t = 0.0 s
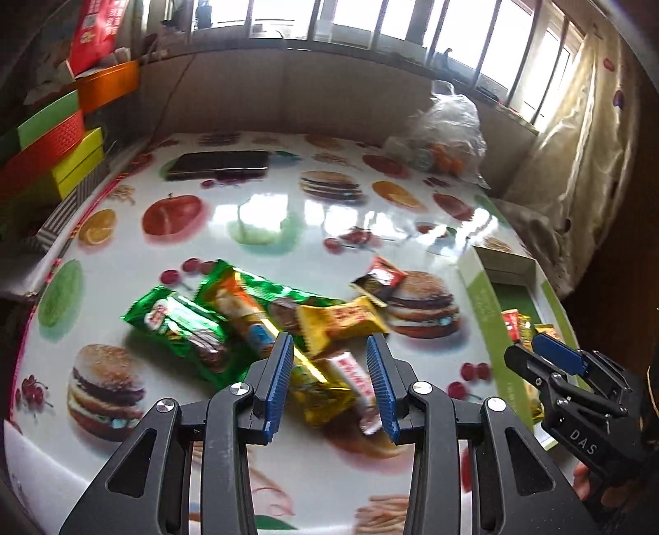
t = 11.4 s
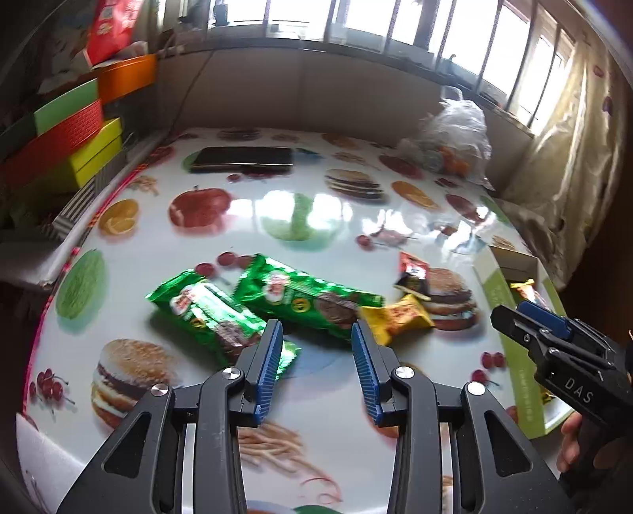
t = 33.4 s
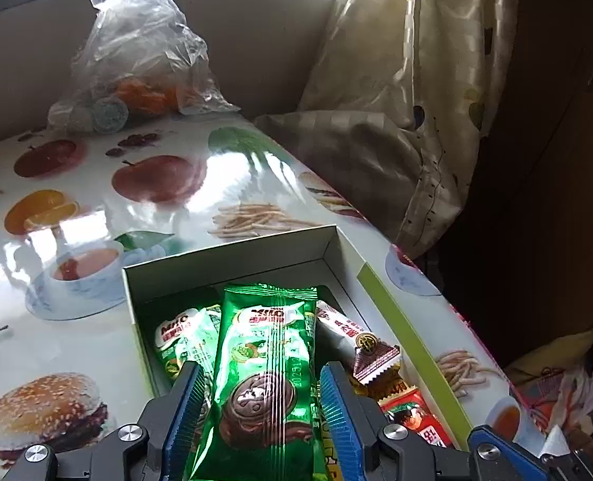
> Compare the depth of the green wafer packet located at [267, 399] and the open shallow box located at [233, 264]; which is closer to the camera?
the green wafer packet
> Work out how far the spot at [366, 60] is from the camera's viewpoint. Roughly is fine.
58 centimeters
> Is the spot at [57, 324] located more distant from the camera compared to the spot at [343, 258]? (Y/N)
N
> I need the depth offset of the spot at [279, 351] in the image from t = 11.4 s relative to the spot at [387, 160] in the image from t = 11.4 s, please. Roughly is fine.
-35 centimeters
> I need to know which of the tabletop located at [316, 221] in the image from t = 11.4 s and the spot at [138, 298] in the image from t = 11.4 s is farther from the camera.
the tabletop located at [316, 221] in the image from t = 11.4 s
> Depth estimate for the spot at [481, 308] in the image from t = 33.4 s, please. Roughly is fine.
80 centimeters
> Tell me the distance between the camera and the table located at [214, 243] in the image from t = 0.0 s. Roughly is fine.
25 centimeters
